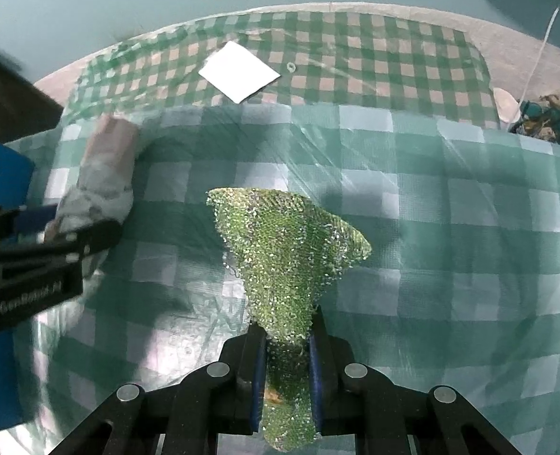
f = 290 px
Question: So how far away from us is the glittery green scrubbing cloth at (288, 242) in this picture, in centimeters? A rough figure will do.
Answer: 11 cm.

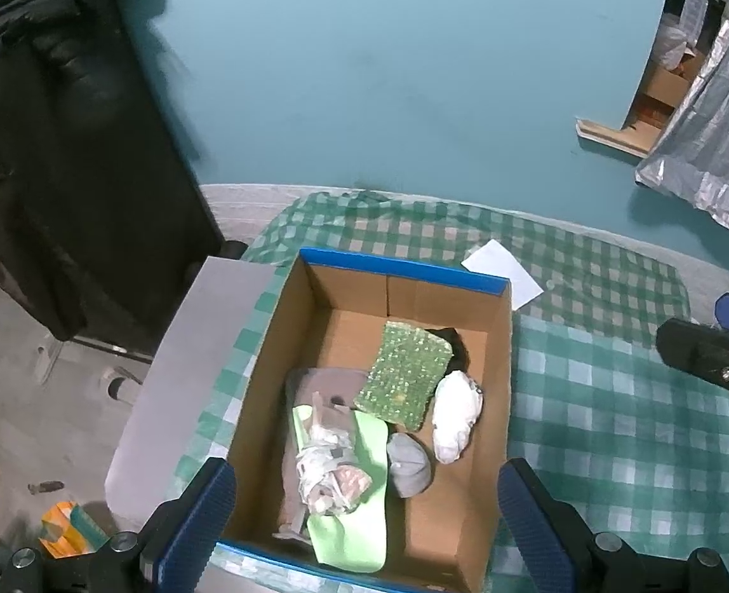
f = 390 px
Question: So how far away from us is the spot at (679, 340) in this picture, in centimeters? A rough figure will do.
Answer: 11 cm.

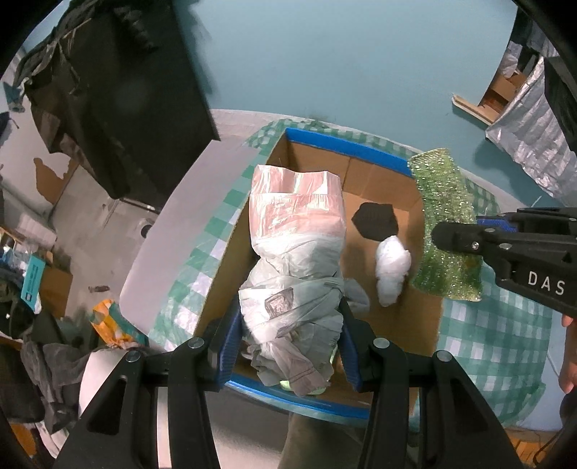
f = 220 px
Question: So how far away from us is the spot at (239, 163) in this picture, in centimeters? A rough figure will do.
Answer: 39 cm.

